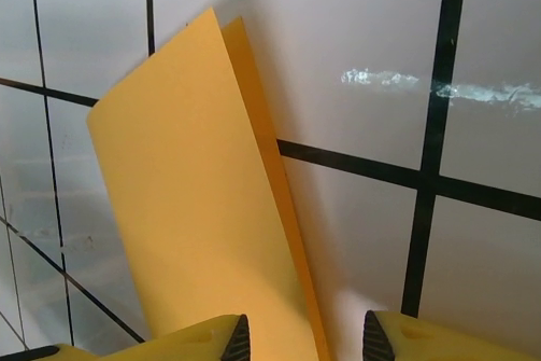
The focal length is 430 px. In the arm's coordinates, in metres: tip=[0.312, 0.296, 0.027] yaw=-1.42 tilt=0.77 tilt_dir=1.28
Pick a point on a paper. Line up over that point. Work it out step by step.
Paper: at (185, 217)
Where the gripper would land: (347, 310)
Offset right in the picture ≈ -0.057 m
Offset up in the picture ≈ 0.017 m
Picture right, in the arm's axes = (cos(yaw), sin(yaw)) = (cos(-1.42), sin(-1.42)) = (0.150, -0.989)
Picture up, in the arm's axes = (-sin(yaw), cos(yaw)) = (0.989, 0.150)
Move = offset right × picture right + offset up × picture up = -0.057 × (0.150, -0.989) + 0.017 × (0.989, 0.150) = (0.008, 0.059) m
New position = tip + move = (0.312, 0.296) + (0.008, 0.059) = (0.320, 0.355) m
Length of the move = √(0.008² + 0.059²) = 0.060 m
Already lined up (within 0.02 m)? 0.060 ≥ 0.02, so no
